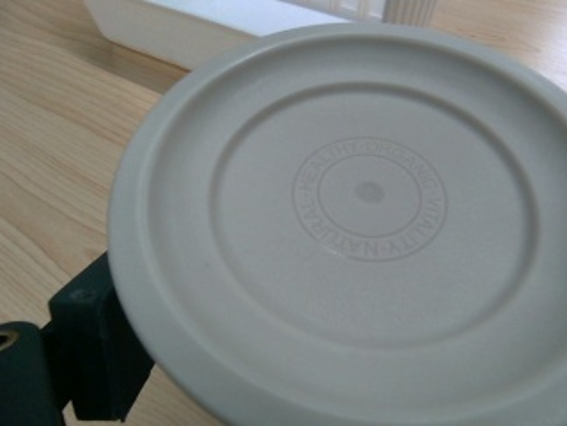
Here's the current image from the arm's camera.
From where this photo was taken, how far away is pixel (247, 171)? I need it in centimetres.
Approximately 8.5 cm.
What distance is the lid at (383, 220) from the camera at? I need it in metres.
About 0.077 m from the camera.
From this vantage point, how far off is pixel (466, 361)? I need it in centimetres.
Pixel (466, 361) sits about 5.8 cm away.
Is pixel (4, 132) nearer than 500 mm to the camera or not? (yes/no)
Yes.
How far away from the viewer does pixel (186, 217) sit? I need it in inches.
3.0 in from the camera.
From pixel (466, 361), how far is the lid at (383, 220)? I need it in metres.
Best guess: 0.030 m.
